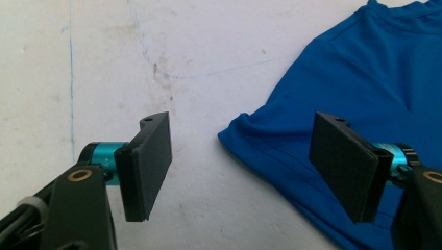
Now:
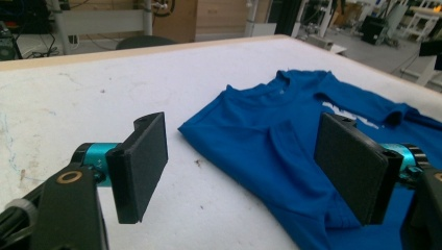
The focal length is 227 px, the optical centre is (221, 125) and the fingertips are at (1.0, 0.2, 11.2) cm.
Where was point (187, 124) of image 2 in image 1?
[317, 40]
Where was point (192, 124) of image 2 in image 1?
[324, 42]
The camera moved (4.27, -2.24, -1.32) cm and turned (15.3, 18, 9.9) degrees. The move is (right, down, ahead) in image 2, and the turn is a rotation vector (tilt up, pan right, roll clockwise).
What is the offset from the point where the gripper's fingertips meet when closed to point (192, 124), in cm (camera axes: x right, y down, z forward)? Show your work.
Match in image 1: (324, 42)
Lens distortion: small
Corrected for the turn = (324, 42) rotated by (-15.3, -18, -9.9) degrees = (234, 101)
Parallax in x = 234 - 192 = 42 px
Pixels from centre = 234 - 221 = 13 px
Depth = (focal length * move right - pixels from centre * move ahead) / parallax = (227 * 4.27 - 13 * (-1.32)) / 42 = (969.29 - (-17.16)) / 42 = 986.45 / 42 = 23.5 cm
Right of the camera = (x - centre x) * depth / focal length = (192 - 221) * 23.5 / 227 = -3.0 cm
Down from the camera = (y - centre y) * depth / focal length = (124 - 125) * 23.5 / 227 = -0.1 cm
From the fingertips = (right, down, depth) - fingertips = (-3.0, -0.1, 23.5) - (1.0, 0.2, 11.2) = (-4.0, -0.3, 12.3) cm
If I closed now, would that point be between the fingertips? no
